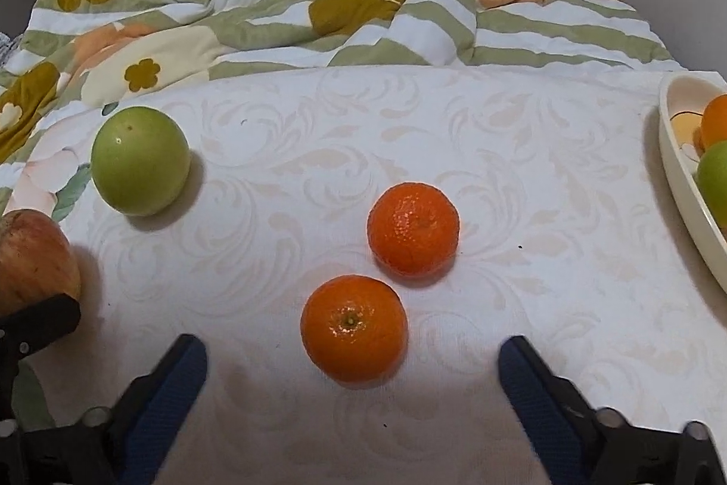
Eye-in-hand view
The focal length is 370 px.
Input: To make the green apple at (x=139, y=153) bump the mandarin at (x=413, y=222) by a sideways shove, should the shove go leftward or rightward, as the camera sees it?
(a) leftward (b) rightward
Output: (b)
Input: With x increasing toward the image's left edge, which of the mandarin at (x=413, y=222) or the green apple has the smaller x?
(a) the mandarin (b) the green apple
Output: (a)
